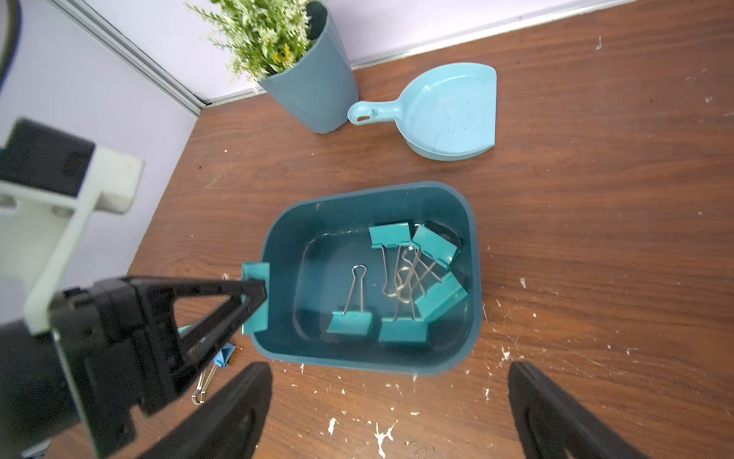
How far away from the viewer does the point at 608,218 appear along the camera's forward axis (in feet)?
0.831

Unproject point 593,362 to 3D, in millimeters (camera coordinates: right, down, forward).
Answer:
(187, 105, 219)

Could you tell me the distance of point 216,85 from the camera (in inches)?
24.01

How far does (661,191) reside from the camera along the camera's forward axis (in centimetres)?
24.5

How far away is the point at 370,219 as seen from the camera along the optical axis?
0.322 metres

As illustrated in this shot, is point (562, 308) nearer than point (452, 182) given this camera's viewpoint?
Yes

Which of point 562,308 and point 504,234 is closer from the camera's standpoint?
point 562,308

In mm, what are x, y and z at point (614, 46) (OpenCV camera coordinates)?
(296, -212, 316)

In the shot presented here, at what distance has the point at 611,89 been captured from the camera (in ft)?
0.977

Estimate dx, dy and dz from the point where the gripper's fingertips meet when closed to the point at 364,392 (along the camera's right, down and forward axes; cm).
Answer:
(-1.2, 11.3, 18.3)

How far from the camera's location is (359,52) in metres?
0.474

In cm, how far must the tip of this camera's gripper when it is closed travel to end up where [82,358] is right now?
12.8

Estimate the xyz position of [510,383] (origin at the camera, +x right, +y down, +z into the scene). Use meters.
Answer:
(0.050, 0.053, 0.095)

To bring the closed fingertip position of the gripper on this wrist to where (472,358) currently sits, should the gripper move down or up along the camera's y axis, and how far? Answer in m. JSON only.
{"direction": "down", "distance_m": 0.067}

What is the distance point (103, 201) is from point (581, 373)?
35.8 centimetres

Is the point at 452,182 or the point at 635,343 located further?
the point at 452,182

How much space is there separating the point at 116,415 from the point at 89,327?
0.039m

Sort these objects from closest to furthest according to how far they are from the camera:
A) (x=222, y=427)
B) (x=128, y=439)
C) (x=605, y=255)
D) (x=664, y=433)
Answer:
(x=222, y=427) → (x=128, y=439) → (x=664, y=433) → (x=605, y=255)

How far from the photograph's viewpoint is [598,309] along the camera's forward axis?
9.09 inches

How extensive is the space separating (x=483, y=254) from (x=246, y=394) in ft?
0.850

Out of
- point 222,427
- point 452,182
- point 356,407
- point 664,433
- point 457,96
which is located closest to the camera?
point 222,427

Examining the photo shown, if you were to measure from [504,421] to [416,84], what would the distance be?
0.394 meters

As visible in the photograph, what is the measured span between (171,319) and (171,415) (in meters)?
0.334

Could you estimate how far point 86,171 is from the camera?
0.134 meters

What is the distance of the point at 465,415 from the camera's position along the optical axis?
23.9 centimetres

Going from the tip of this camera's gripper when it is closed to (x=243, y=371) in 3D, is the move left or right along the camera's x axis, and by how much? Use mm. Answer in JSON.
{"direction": "left", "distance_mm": 45}

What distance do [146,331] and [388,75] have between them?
45.7cm
